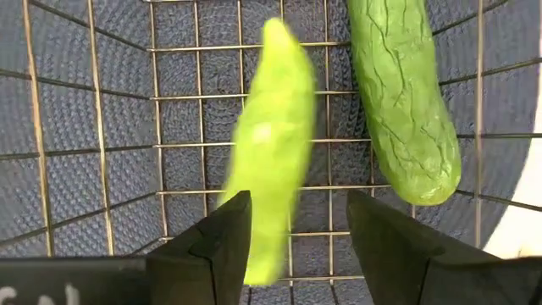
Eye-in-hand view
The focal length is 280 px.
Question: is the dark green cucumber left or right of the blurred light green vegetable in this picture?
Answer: right

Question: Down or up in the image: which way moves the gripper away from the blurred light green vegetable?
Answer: down

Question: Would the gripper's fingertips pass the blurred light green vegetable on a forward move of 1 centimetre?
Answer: no

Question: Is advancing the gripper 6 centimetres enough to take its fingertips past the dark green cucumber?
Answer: yes

